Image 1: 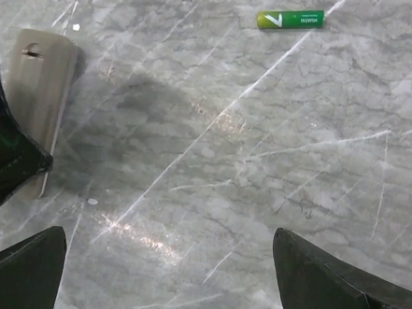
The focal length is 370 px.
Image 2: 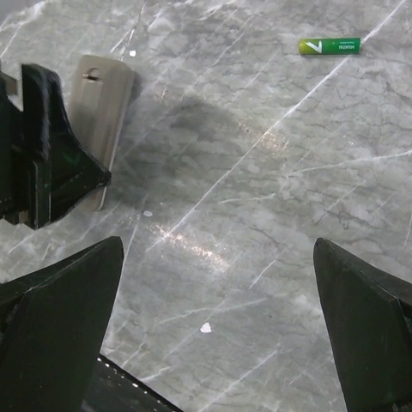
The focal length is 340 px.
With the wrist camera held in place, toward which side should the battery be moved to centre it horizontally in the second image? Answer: left
